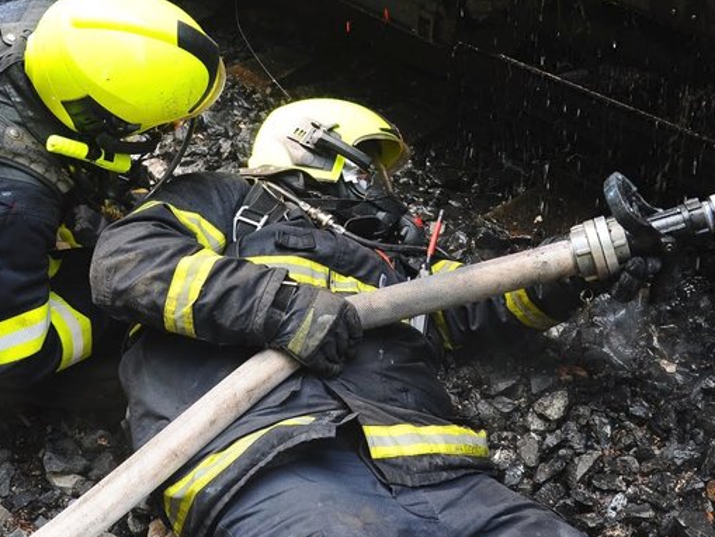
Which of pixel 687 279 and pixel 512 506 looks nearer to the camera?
pixel 512 506

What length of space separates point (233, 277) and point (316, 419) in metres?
0.45

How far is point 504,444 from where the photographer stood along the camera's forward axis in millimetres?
3359

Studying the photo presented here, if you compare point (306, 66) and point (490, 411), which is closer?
point (490, 411)

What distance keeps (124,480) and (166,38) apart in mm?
1213

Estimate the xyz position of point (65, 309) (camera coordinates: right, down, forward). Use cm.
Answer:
(-94, 13, 339)

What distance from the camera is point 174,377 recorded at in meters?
2.93

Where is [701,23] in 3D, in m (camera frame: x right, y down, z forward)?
(1.09, -0.78, 3.06)

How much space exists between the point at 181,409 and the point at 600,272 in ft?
4.00

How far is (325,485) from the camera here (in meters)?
2.68

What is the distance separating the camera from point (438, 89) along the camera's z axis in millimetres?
5091

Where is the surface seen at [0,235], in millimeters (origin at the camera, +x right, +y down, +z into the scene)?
(-1032, -101, 3043)

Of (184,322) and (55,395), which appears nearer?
(184,322)

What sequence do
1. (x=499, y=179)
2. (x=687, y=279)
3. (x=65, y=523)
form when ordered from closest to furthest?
1. (x=65, y=523)
2. (x=687, y=279)
3. (x=499, y=179)

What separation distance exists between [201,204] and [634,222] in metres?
1.29

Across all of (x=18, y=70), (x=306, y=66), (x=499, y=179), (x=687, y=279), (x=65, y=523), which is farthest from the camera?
(x=306, y=66)

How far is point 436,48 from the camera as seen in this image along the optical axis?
192 inches

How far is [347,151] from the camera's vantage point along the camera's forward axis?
10.1ft

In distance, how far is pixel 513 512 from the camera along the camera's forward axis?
275 centimetres

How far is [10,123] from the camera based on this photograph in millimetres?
3101

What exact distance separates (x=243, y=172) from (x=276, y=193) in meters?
0.15

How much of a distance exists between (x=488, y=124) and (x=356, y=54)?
3.91 feet

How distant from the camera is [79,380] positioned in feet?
11.6
